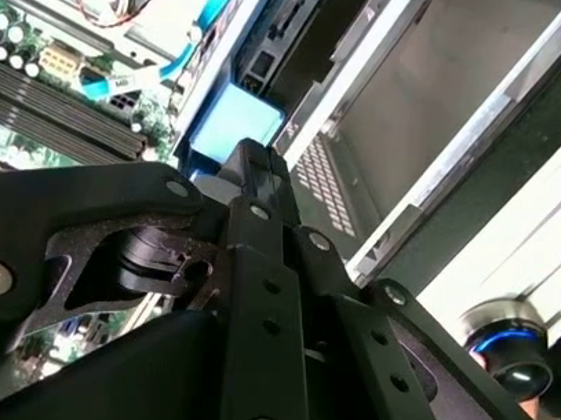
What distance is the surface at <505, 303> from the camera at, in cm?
43.6 cm.

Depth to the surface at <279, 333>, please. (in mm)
Looks like 84 mm.

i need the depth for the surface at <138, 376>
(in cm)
Around 7.2 cm.

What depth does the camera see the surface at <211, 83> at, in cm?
I'd say 18.2 cm.

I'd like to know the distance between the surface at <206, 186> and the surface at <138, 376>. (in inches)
2.7 in or so.

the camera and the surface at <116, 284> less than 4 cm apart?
no

